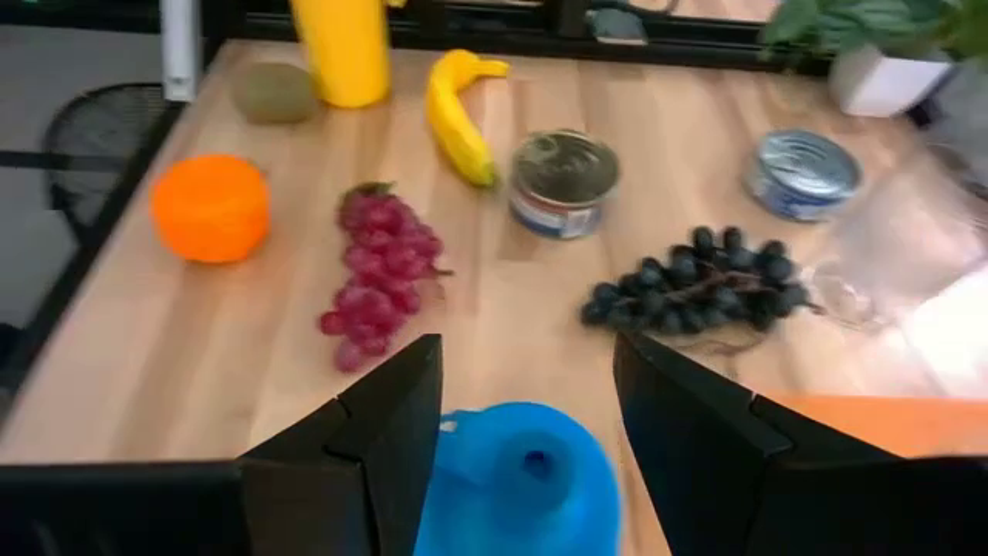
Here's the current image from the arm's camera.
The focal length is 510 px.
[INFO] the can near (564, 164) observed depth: 38.8cm
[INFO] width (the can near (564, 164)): 7.4cm
